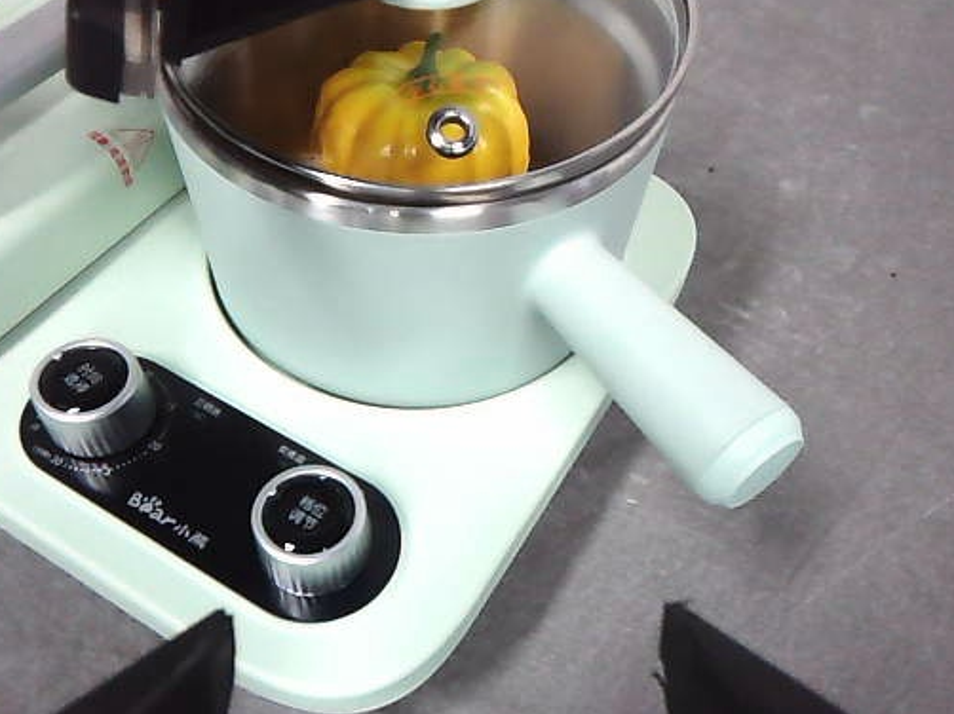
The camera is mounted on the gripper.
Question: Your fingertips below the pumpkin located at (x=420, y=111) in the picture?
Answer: yes

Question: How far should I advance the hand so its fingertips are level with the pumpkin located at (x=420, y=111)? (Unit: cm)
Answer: roughly 21.3cm

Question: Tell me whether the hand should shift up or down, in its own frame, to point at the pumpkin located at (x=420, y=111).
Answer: up

